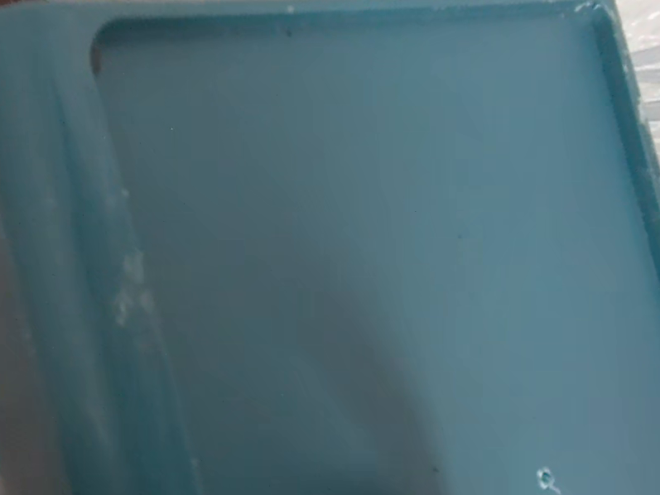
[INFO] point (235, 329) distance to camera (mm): 81
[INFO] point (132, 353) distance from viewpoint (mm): 66
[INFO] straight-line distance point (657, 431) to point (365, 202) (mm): 116
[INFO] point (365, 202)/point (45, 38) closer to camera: point (45, 38)
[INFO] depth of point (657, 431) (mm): 174
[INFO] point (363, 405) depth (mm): 97
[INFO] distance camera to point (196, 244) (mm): 78
